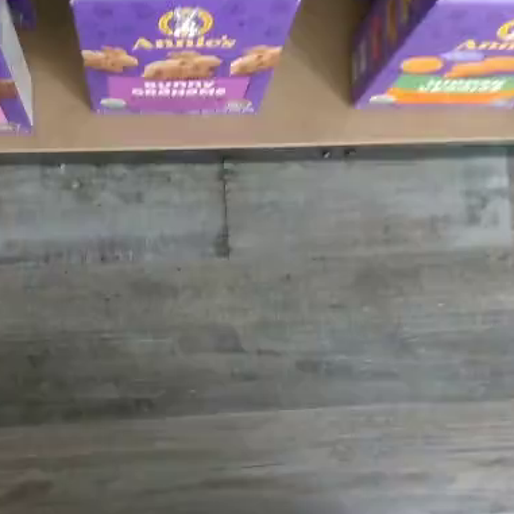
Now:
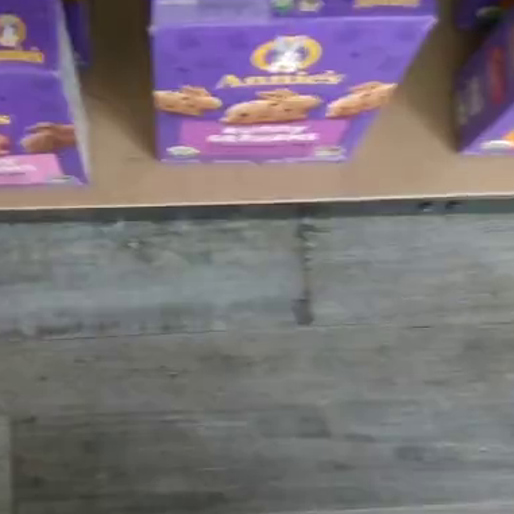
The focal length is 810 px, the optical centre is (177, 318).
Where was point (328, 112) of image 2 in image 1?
[230, 71]
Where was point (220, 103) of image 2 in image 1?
[137, 62]
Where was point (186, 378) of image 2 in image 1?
[120, 302]
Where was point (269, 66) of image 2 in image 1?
[173, 32]
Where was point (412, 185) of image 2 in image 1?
[311, 135]
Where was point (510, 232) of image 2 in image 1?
[401, 177]
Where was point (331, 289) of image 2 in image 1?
[246, 226]
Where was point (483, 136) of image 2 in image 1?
[368, 92]
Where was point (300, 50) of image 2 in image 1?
[195, 19]
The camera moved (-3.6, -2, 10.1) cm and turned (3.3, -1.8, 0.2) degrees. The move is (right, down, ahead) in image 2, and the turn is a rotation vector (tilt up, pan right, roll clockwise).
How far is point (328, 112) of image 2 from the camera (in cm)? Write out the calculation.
Match in image 1: (230, 71)
Lens distortion: small
Without the rotation = (230, 71) rotated by (-3.3, 1.8, -0.2) degrees = (254, 120)
Disparity in x = 254 - 328 = -74 px
Pixels from centre = 254 - 177 = 77 px
Depth = (focal length * move right - pixels from centre * move ahead) / disparity = (810 * (-3.6) - 77 * 10.1) / (-74) = (-2916 - 777.7) / (-74) = -3693.7 / (-74) = 49.9 cm
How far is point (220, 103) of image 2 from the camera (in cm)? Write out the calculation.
Match in image 1: (137, 62)
Lens distortion: small
Without the rotation = (137, 62) rotated by (-3.3, 1.8, -0.2) degrees = (162, 113)
Disparity in x = 162 - 220 = -58 px
Pixels from centre = 162 - 177 = -15 px
Depth = (focal length * move right - pixels from centre * move ahead) / disparity = (810 * (-3.6) - (-15) * 10.1) / (-58) = (-2916 - (-151.5)) / (-58) = -2764.5 / (-58) = 47.7 cm
